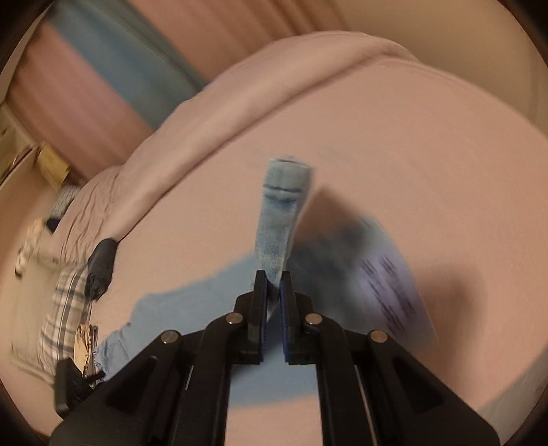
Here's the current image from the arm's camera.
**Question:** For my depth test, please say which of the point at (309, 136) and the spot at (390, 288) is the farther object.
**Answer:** the point at (309, 136)

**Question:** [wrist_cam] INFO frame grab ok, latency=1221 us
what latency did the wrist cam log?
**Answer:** The wrist cam logged a latency of 1221 us.

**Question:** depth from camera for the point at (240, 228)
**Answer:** roughly 9.9 inches

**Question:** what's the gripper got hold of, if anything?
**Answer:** It's pinching a piece of blue-grey cloth between its fingertips.

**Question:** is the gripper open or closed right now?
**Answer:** Closed, or nearly so

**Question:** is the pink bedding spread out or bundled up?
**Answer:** Spread out

